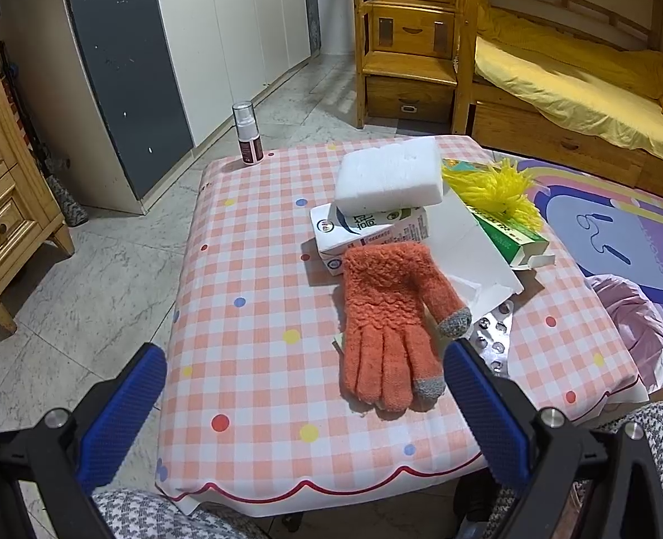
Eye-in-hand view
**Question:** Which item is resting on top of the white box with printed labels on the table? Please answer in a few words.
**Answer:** A white foam-like block

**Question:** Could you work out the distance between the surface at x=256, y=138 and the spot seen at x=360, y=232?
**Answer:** 26.2 centimeters

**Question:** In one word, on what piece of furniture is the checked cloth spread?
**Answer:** Table

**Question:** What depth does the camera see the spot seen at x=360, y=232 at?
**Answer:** 31.2 centimeters

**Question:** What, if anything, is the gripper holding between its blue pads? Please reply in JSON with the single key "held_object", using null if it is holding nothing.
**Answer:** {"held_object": null}

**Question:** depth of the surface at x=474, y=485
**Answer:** 48.9 centimeters

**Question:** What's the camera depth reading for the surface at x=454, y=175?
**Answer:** 33.8 centimeters

